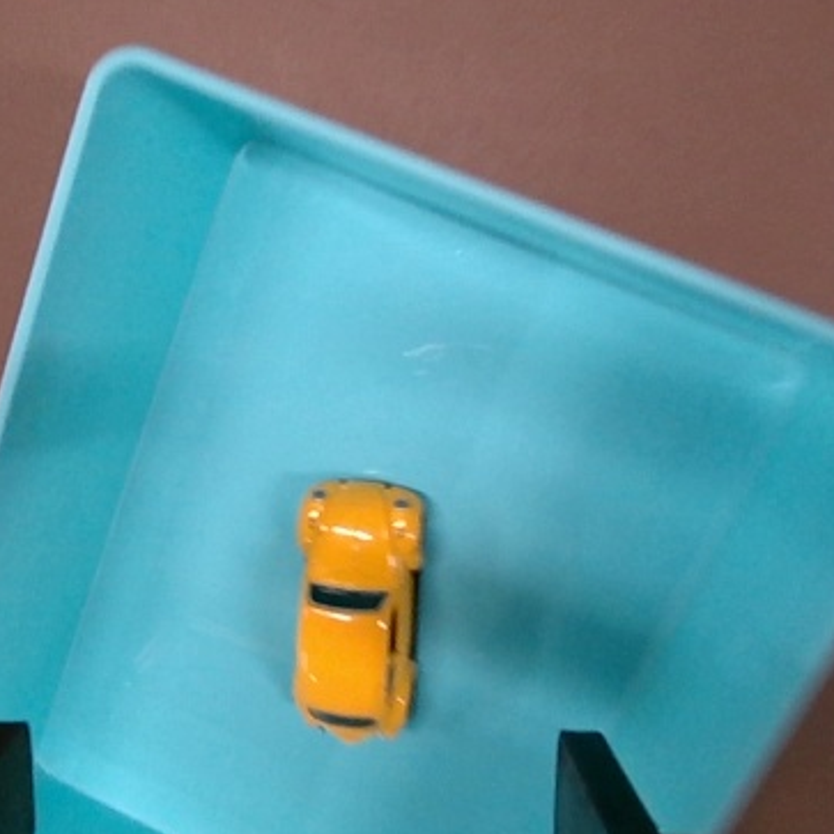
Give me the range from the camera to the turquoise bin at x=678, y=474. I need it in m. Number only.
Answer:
0.326
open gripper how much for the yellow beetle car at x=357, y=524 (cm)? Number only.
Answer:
4.4
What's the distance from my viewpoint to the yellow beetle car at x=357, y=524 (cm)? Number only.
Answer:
32.6
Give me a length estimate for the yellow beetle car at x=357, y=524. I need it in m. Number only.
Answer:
0.099
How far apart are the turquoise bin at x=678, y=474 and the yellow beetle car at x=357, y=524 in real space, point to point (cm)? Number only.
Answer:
12.0
